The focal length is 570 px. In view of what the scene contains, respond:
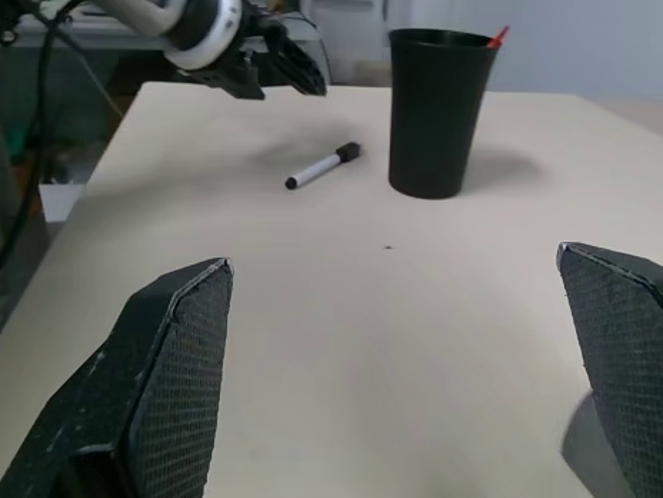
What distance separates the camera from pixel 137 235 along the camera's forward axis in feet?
1.192

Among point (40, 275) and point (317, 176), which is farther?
point (317, 176)

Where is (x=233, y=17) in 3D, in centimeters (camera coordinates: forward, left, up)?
(38.5, 6.7, 15.9)

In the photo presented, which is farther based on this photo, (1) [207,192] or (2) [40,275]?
(1) [207,192]

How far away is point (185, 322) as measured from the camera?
0.076 m

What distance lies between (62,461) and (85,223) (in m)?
0.349

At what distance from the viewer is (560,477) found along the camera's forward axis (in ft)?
0.692

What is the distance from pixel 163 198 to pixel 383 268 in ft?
0.581

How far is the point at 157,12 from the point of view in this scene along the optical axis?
0.341m

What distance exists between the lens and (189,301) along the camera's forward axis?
7.8 centimetres

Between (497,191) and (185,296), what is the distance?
0.412 metres

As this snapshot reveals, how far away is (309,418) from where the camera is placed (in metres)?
0.233

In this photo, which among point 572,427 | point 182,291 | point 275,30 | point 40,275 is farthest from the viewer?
point 275,30

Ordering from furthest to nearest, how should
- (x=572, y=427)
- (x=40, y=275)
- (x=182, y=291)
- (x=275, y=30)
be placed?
(x=275, y=30), (x=40, y=275), (x=572, y=427), (x=182, y=291)

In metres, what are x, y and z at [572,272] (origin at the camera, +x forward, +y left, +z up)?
(0.096, -0.042, -0.004)

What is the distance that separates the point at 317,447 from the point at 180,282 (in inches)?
6.17

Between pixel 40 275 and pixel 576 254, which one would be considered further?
pixel 40 275

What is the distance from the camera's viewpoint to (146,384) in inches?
2.51

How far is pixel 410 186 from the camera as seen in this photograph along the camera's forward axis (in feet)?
1.411

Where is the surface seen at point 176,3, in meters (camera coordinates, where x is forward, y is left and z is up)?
(0.347, 0.096, 0.152)

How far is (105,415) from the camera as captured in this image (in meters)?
0.060

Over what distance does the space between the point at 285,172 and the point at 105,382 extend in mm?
408

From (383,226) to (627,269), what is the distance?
31.1cm
